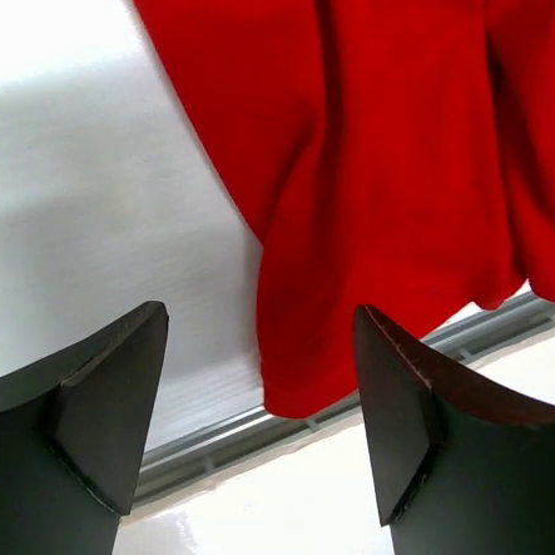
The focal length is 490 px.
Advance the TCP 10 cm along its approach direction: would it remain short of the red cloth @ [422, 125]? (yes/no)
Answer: No
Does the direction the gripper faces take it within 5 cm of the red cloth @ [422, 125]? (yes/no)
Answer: No
